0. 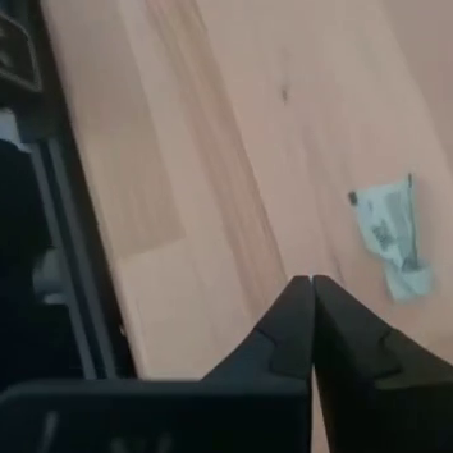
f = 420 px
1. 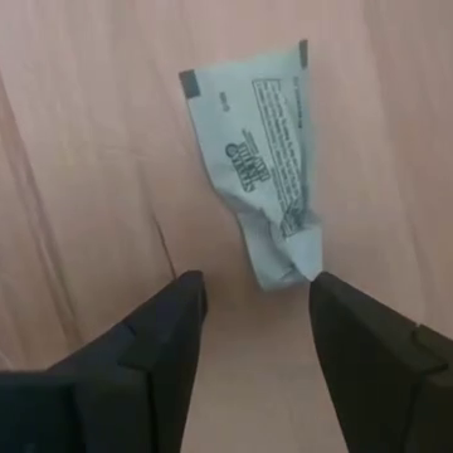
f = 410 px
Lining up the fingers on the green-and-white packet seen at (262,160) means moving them 0.1 centimeters right and 3.6 centimeters up.
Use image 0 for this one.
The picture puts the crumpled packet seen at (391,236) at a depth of 19.8 centimeters.
